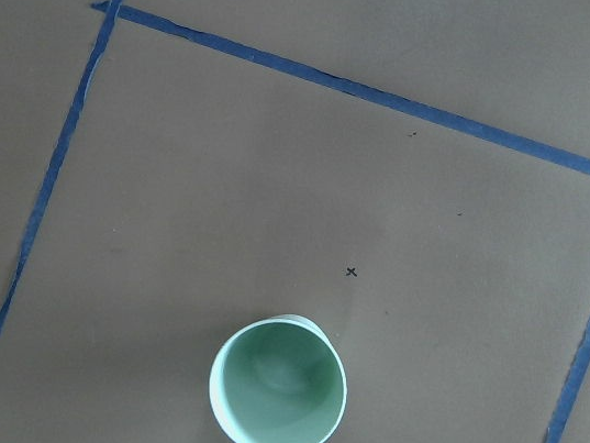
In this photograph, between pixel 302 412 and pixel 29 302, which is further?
pixel 29 302

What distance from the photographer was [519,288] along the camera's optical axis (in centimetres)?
35.1

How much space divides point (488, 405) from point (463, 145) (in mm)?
179

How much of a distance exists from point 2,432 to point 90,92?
26.5cm

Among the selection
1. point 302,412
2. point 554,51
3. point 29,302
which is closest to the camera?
point 302,412

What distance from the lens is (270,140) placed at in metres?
0.367

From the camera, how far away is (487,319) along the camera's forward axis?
0.353 m

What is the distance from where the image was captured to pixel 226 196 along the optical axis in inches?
14.52

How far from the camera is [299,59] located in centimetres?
36.7

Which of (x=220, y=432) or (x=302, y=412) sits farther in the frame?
(x=220, y=432)

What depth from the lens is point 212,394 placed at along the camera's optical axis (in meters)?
0.280

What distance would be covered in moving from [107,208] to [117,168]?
30mm

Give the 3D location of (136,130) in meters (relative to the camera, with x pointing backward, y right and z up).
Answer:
(-0.375, -0.118, 0.068)

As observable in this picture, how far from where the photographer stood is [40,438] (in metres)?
0.374

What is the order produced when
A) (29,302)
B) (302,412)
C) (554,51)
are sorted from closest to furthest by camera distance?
1. (302,412)
2. (554,51)
3. (29,302)

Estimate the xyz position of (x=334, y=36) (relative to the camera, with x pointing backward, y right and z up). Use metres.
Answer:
(-0.366, 0.028, 0.132)

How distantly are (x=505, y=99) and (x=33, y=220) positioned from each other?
0.355 metres

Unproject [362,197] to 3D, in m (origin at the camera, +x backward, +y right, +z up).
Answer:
(-0.361, 0.047, 0.017)

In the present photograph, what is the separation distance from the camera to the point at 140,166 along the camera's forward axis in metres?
0.375

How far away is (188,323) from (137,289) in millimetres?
45

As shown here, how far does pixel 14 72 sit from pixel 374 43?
27.2 cm

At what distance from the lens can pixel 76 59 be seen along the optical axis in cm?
38.1
